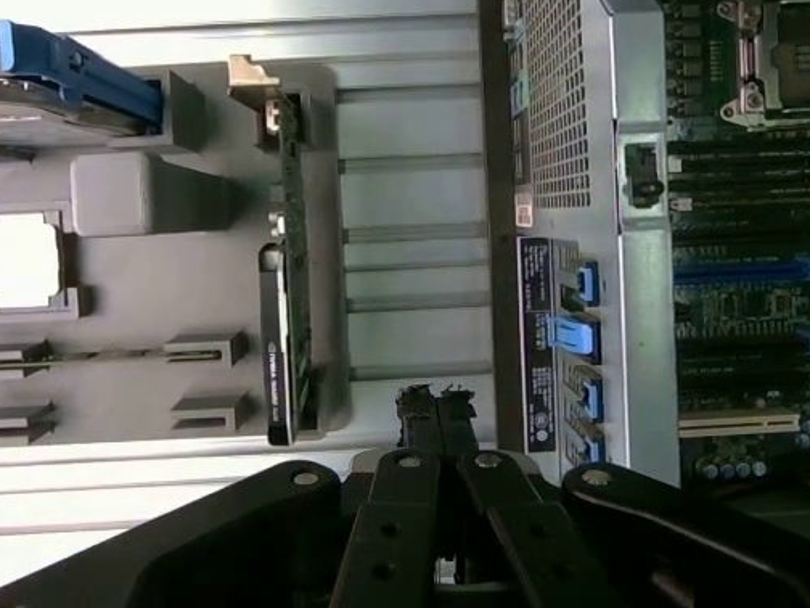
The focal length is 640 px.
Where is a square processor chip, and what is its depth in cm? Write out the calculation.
Location: (16, 266)
Opposite edges: (17, 213), (23, 313)
Size in the image = sqrt((23 - 17)^2 + (313 - 213)^2) = 100 px
Physical size: about 5.4 cm
Depth = focal length * physical size / size in the image = 640 * 5.4 / 100 = 34.6 cm
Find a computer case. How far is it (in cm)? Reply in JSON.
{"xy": [563, 78], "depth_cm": 24.7}
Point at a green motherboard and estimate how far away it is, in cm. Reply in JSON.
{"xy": [789, 238], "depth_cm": 34.5}
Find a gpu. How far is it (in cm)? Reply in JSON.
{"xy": [290, 288], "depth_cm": 28.3}
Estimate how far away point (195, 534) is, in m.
0.08
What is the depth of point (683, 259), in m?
0.34
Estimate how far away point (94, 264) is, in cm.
35.3
